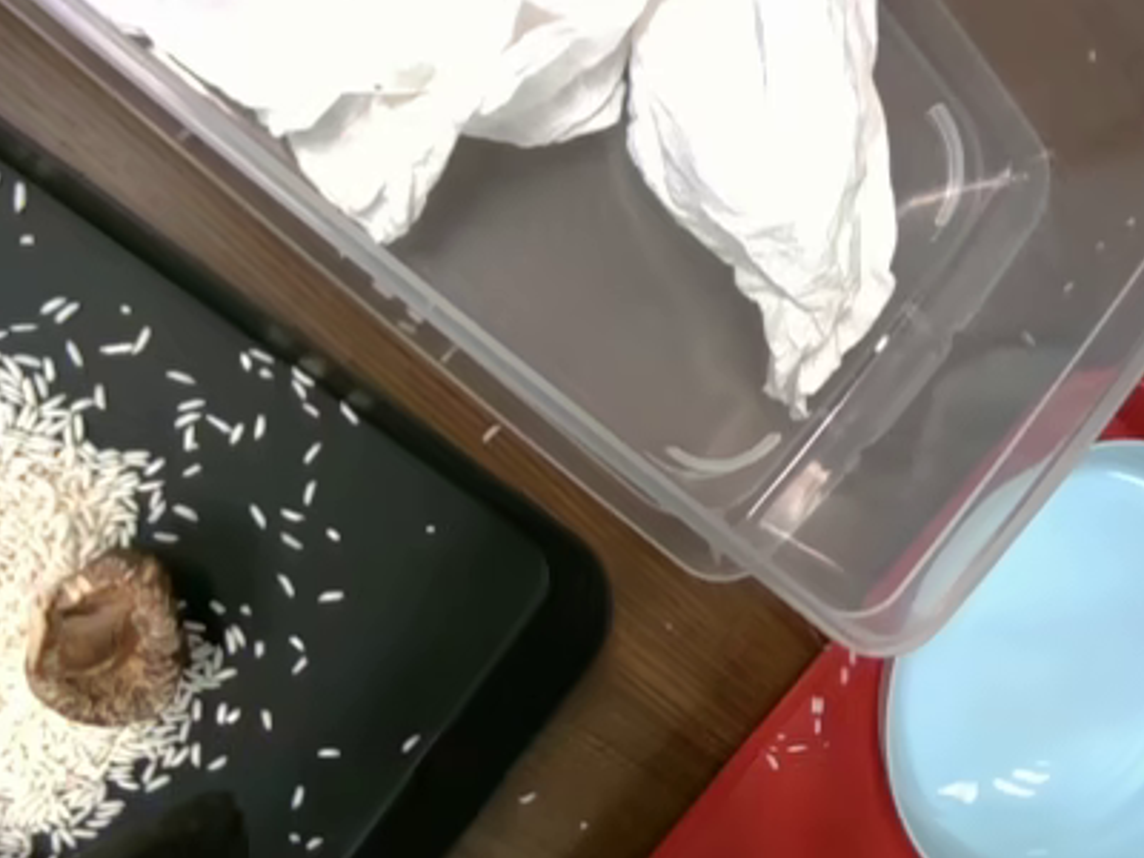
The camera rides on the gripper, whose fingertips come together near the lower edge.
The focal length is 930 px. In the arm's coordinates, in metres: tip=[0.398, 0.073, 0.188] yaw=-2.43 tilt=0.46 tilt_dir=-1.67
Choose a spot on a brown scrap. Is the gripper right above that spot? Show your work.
Brown scrap: at (98, 630)
Spot straight below the gripper: (483, 533)
Offset right in the picture ≈ -0.096 m
Offset up in the picture ≈ -0.016 m
Picture right, in the arm's axes = (cos(yaw), sin(yaw)) = (cos(-2.43), sin(-2.43)) = (-0.757, -0.653)
Picture up, in the arm's axes = (-sin(yaw), cos(yaw)) = (0.653, -0.757)
Move = offset right * picture right + offset up * picture up = -0.096 * (-0.757, -0.653) + (-0.016) * (0.653, -0.757) = (0.062, 0.075) m
Goal = tip + move = (0.398, 0.073) + (0.062, 0.075) = (0.460, 0.148) m
Length of the move = sqrt(0.062^2 + 0.075^2) = 0.097 m
Lined up (within 0.02 m)? 0.097 >= 0.02, so no
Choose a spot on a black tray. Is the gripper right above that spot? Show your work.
Black tray: at (421, 567)
Spot straight below the gripper: (483, 533)
Offset right in the picture ≈ -0.018 m
Offset up in the picture ≈ -0.010 m
Picture right, in the arm's axes = (cos(yaw), sin(yaw)) = (cos(-2.43), sin(-2.43)) = (-0.757, -0.653)
Picture up, in the arm's axes = (-sin(yaw), cos(yaw)) = (0.653, -0.757)
Move = offset right * picture right + offset up * picture up = -0.018 * (-0.757, -0.653) + (-0.010) * (0.653, -0.757) = (0.007, 0.019) m
Goal = tip + move = (0.398, 0.073) + (0.007, 0.019) = (0.405, 0.092) m
Length of the move = sqrt(0.007^2 + 0.019^2) = 0.02025 m
Lined up (within 0.02 m)? 0.02025 >= 0.02, so no
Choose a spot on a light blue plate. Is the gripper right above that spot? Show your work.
Light blue plate: at (1091, 682)
Spot straight below the gripper: (483, 533)
Offset right in the picture ≈ 0.232 m
Offset up in the picture ≈ -0.071 m
Picture right, in the arm's axes = (cos(yaw), sin(yaw)) = (cos(-2.43), sin(-2.43)) = (-0.757, -0.653)
Picture up, in the arm's axes = (-sin(yaw), cos(yaw)) = (0.653, -0.757)
Move = offset right * picture right + offset up * picture up = 0.232 * (-0.757, -0.653) + (-0.071) * (0.653, -0.757) = (-0.222, -0.098) m
Goal = tip + move = (0.398, 0.073) + (-0.222, -0.098) = (0.176, -0.025) m
Length of the move = sqrt((-0.222)^2 + (-0.098)^2) = 0.243 m
Lined up (within 0.02 m)? 0.243 >= 0.02, so no
